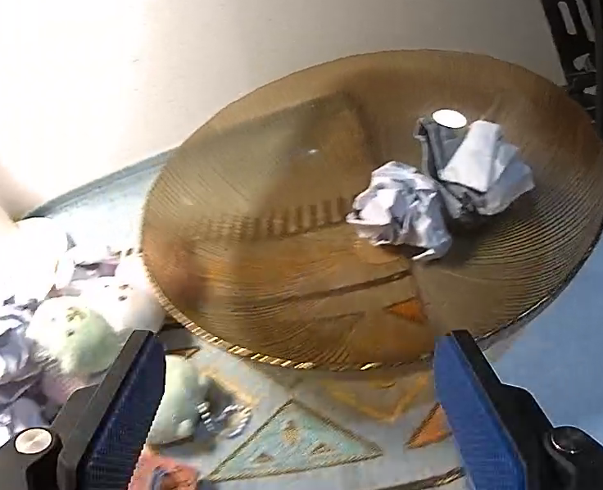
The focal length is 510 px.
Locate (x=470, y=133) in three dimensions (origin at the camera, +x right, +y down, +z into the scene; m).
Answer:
(0.101, -0.065, 0.283)

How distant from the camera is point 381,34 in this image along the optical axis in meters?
0.364

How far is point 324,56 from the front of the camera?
373 mm

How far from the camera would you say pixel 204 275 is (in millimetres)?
293

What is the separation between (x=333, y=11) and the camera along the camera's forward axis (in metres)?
0.350

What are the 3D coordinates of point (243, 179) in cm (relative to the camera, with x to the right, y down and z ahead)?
(-4.2, -4.8, 36.3)

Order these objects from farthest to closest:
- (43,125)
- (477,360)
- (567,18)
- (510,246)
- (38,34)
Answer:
(43,125) > (38,34) > (567,18) > (510,246) > (477,360)

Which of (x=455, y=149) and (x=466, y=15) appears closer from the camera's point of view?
(x=455, y=149)

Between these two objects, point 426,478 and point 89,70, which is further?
point 89,70

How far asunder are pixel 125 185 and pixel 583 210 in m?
0.367

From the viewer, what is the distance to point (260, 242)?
0.343 m

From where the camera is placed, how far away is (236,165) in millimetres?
362

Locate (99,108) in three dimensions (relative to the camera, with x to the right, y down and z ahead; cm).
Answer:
(-16.9, -11.2, 38.8)

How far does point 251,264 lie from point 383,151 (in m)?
0.136

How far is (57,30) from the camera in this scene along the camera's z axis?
1.108 ft

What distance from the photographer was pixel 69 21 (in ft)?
1.098

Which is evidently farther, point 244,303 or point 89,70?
point 89,70

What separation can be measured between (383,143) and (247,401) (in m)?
0.218

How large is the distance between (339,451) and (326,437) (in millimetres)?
11

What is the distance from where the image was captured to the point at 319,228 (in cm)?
35.0

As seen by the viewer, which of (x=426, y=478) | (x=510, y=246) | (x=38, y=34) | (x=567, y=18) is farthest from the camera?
(x=38, y=34)

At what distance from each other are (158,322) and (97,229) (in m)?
0.167

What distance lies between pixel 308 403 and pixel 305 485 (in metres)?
0.047
